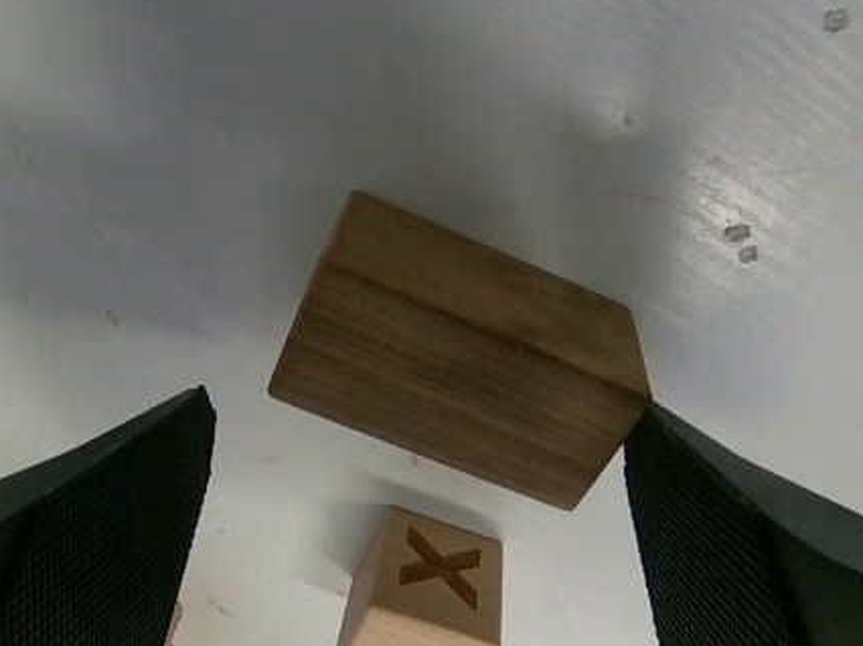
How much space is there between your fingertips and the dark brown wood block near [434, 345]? 2.5 cm from the fingertips.
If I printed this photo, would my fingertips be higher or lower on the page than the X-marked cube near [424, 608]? In the photo, the fingertips appear higher than the X-marked cube near [424, 608].
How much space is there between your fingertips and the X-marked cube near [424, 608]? 4.7 cm from the fingertips.
